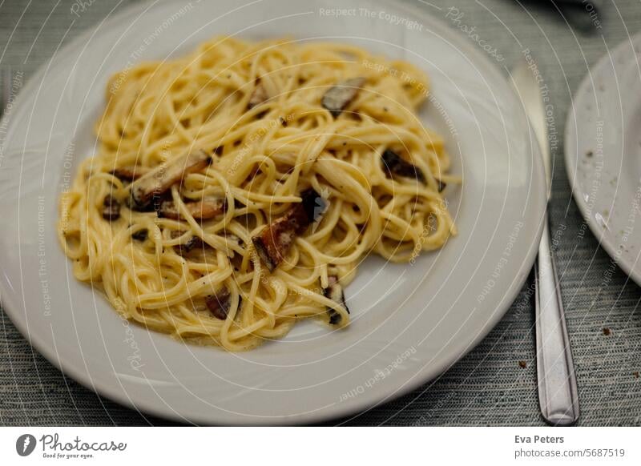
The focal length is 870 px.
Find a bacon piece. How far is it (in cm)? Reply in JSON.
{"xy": [165, 178], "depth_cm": 45.0}
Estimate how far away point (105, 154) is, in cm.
46.8
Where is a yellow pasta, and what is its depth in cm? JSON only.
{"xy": [254, 185], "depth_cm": 44.9}
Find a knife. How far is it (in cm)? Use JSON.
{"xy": [547, 283], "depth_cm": 42.2}
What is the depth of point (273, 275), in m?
0.439
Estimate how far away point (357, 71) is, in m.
0.486
